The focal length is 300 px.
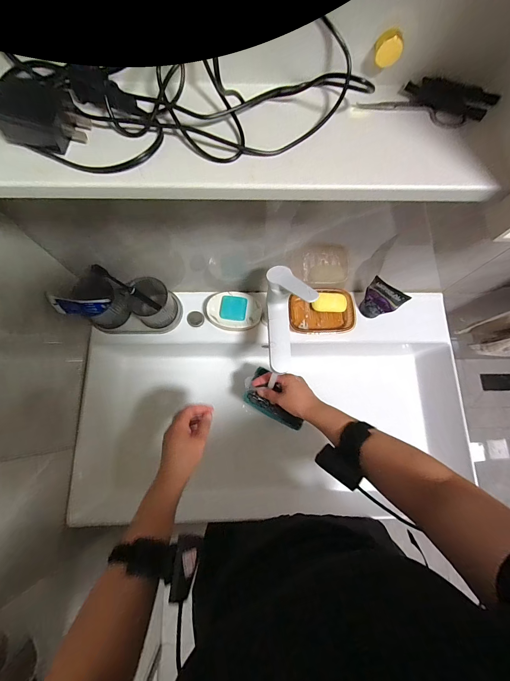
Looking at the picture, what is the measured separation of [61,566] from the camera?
1.799 feet

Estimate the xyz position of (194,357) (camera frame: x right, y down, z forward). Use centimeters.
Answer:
(-15.3, 4.4, 74.9)

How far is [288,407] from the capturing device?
55.3cm

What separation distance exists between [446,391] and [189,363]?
60.2cm

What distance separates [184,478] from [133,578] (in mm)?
123

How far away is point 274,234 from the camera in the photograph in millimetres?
616

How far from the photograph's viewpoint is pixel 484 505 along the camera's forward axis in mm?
318

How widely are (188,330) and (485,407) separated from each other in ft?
5.466

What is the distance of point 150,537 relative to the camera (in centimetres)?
38.2

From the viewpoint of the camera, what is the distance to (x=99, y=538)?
0.639 m

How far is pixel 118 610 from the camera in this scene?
0.322m

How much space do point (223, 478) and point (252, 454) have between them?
86 mm

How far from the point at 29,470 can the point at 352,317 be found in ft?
2.139

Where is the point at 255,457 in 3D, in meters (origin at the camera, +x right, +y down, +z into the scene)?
(0.002, 0.286, 0.730)

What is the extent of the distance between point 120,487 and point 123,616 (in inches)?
14.59

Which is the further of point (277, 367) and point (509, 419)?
point (509, 419)

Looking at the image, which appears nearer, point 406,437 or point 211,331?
point 211,331

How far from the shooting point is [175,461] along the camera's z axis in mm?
446

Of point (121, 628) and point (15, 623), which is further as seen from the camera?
point (15, 623)

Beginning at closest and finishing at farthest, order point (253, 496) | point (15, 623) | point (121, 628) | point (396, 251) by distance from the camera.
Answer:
point (121, 628) < point (15, 623) < point (253, 496) < point (396, 251)

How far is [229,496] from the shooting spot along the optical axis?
71.1cm

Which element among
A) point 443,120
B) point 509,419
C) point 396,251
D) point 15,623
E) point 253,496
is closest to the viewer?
point 443,120

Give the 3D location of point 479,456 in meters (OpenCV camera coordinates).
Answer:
(1.144, 0.588, 1.515)
